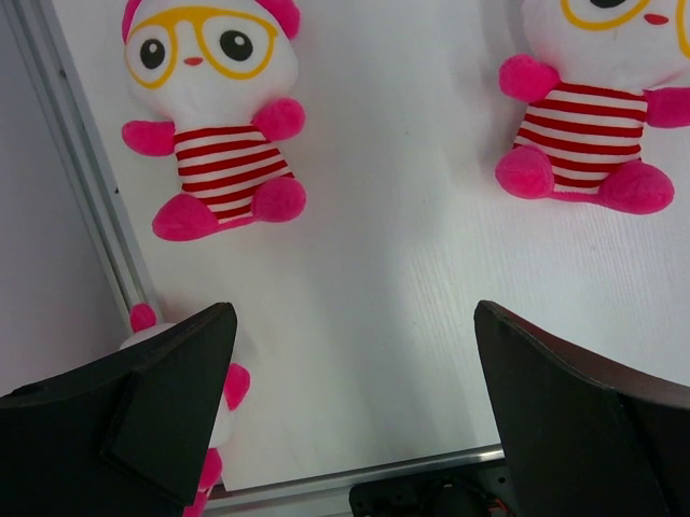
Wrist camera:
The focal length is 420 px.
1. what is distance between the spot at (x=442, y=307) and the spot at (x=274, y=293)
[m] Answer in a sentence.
The distance from the spot at (x=442, y=307) to the spot at (x=274, y=293) is 0.155 meters.
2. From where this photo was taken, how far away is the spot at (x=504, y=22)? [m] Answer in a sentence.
The spot at (x=504, y=22) lies at roughly 0.331 meters from the camera.
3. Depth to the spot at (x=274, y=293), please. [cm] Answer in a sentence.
The spot at (x=274, y=293) has a depth from the camera of 39.3 centimeters.
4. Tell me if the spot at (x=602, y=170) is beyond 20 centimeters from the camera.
yes
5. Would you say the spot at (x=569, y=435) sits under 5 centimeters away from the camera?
no
